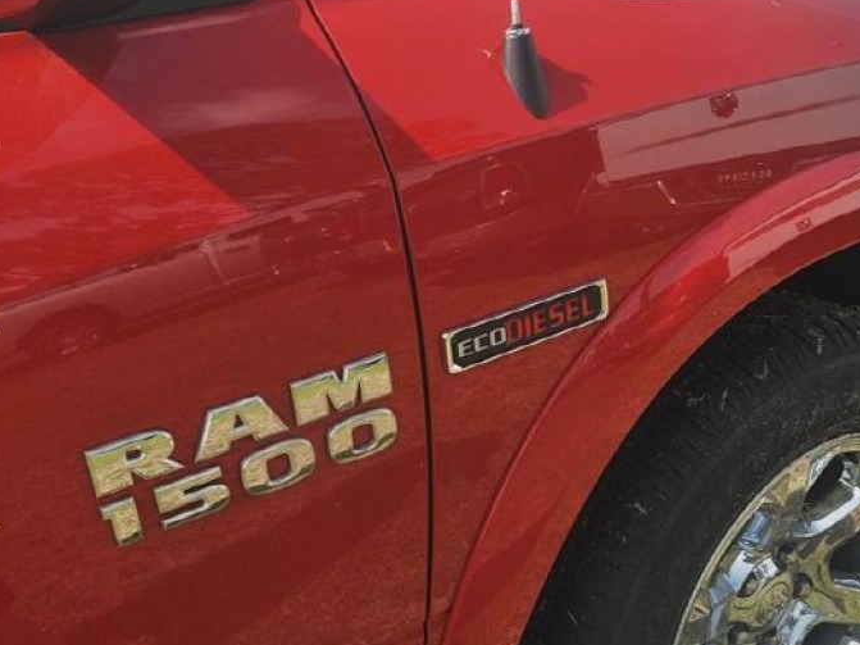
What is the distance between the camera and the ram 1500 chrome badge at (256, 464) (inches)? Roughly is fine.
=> 61 in
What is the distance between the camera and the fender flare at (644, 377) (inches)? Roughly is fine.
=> 69 in
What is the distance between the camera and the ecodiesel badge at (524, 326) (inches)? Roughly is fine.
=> 66 in
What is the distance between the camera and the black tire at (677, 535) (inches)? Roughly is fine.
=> 73 in
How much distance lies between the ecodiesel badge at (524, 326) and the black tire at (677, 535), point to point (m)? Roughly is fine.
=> 0.36 m
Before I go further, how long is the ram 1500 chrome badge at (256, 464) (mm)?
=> 297 mm
